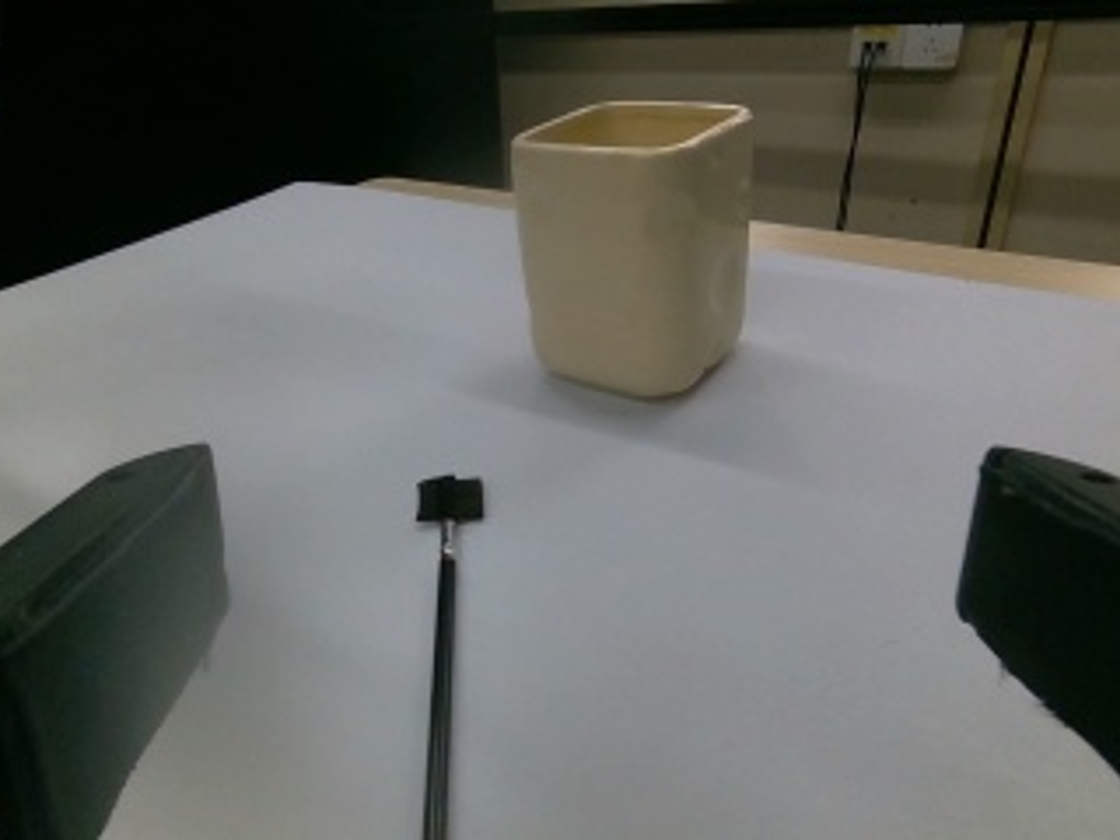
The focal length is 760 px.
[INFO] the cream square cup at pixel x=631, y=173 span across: 0.097 meters
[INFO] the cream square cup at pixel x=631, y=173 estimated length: 0.136 meters
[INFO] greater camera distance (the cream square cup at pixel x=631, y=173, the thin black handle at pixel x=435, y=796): the cream square cup
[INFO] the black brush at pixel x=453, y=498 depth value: 0.290 meters
